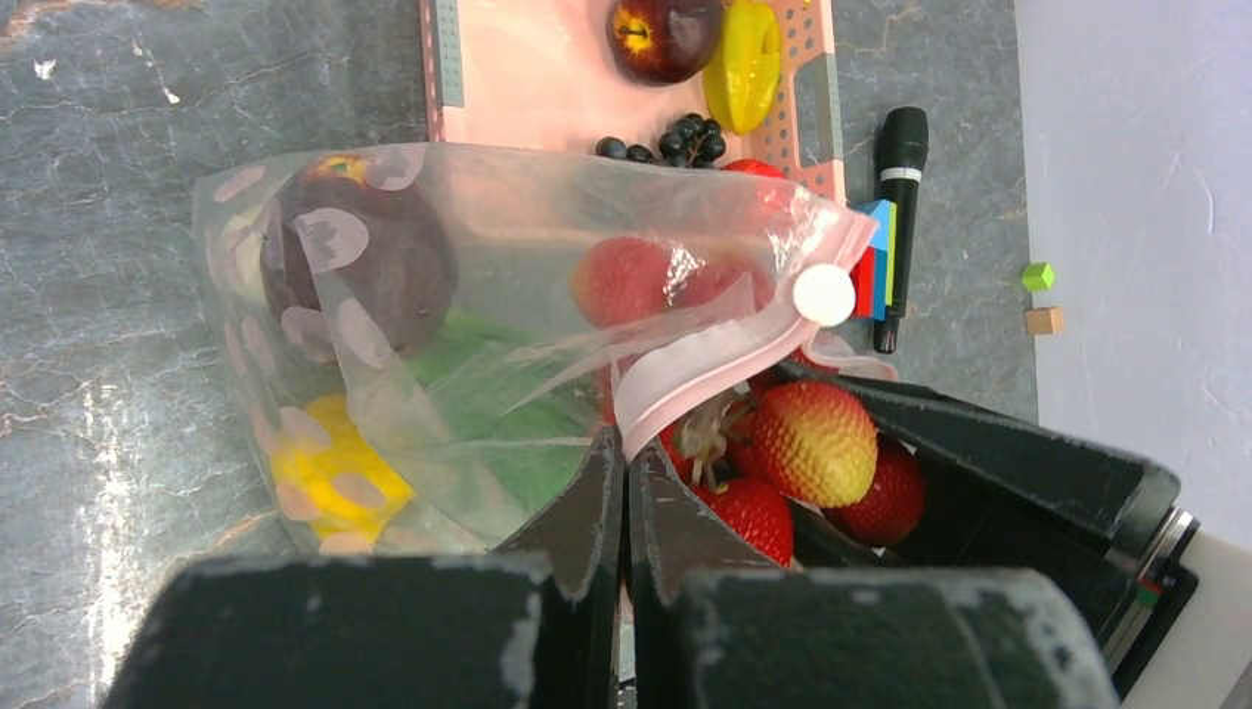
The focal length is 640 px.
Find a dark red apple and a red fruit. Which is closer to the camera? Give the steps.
Dark red apple: pixel (659, 37), depth ≈ 42.2 cm
Red fruit: pixel (749, 505), depth ≈ 18.5 cm
Depths: 18.5 < 42.2
Closer to the camera: red fruit
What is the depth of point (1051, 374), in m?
0.804
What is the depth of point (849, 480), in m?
0.180
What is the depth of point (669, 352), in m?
0.146
